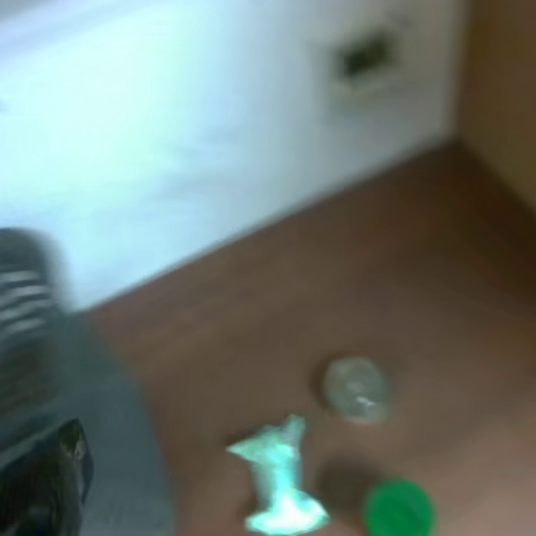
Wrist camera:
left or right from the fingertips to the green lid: right
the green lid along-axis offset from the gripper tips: 25 centimetres
